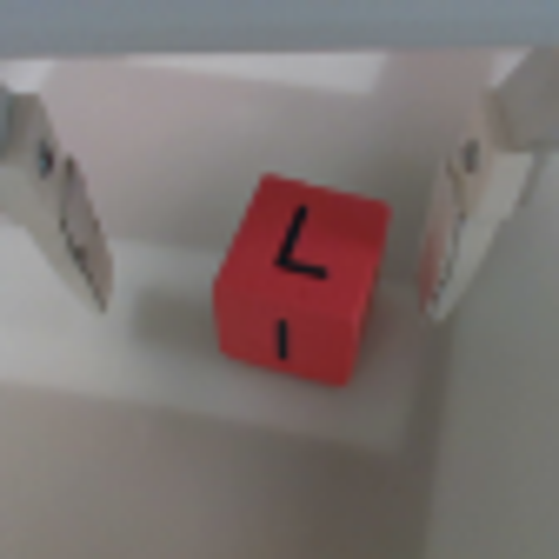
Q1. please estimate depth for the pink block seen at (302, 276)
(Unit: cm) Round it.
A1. 16 cm

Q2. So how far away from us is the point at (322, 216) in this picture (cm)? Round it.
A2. 17 cm

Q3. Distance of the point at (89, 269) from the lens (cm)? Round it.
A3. 17 cm

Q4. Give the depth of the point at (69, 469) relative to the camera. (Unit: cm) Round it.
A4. 17 cm

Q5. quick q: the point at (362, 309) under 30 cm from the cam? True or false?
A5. True

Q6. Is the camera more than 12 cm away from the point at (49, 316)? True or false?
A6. True

